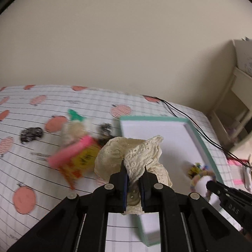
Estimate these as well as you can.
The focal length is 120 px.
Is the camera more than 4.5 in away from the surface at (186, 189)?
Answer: Yes
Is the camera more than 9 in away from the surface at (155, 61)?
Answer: Yes
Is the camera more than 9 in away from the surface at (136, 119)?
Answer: Yes
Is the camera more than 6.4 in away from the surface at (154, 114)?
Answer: Yes
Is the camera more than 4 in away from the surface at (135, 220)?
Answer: Yes
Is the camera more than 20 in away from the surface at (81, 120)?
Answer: No
